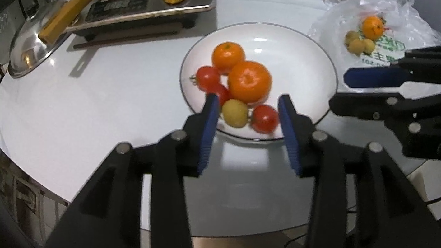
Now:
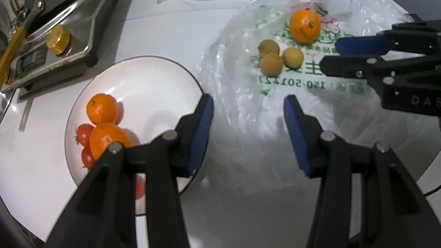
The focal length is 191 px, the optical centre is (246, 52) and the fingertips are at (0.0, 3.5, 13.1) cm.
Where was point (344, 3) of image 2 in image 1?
[396, 17]
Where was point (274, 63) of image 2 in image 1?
[360, 45]
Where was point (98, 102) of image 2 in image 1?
[234, 47]
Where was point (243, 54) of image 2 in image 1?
[336, 37]
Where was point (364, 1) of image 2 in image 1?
[410, 18]
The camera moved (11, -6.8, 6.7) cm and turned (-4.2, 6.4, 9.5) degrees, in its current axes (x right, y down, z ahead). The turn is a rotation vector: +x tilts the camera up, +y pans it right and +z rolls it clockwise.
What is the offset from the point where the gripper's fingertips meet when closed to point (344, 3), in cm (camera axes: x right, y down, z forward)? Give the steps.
Match in image 1: (396, 17)
Lens distortion: too large to triangulate
Depth ≈ 25.9 cm
Right of the camera ≈ 15.0 cm
Down from the camera ≈ -7.5 cm
Offset = (right, down, depth) - fingertips = (15.0, -7.5, 25.9) - (0.0, 3.5, 13.1) = (15.0, -11.0, 12.8) cm
Would closing now pinch that exact spot? no
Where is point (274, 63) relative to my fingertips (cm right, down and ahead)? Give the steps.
Match in image 1: (360, 45)
Lens distortion: too large to triangulate
Depth ≈ 20.6 cm
Right of the camera = (x - centre x) · depth / focal length = (274 - 246) · 20.6 / 191 = 3.0 cm
Down from the camera = (y - centre y) · depth / focal length = (63 - 52) · 20.6 / 191 = 1.2 cm
Offset = (right, down, depth) - fingertips = (3.0, 1.2, 20.6) - (0.0, 3.5, 13.1) = (3.0, -2.3, 7.5) cm
Would closing now pinch that exact spot? no
